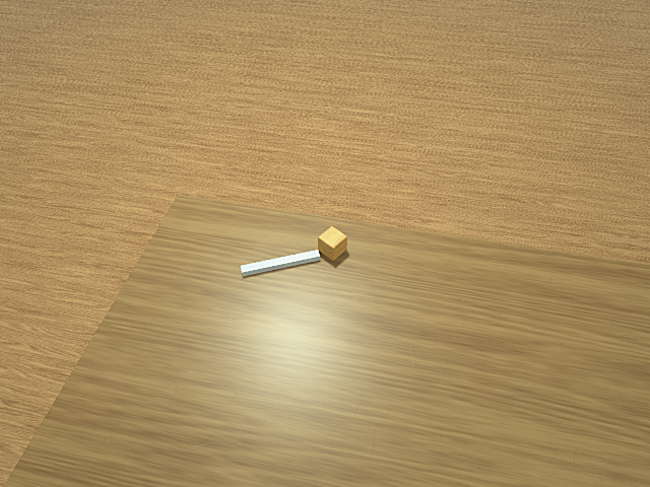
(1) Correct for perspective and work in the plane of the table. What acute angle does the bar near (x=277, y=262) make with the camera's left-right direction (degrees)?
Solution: 15 deg.
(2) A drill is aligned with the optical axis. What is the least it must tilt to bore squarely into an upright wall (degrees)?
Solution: 50 deg.
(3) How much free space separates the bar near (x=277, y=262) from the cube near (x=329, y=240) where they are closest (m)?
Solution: 0.006 metres.
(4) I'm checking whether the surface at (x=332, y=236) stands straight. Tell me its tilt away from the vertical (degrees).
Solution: 90 deg.
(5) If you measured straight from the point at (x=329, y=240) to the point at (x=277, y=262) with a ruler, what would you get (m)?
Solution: 0.112 metres.
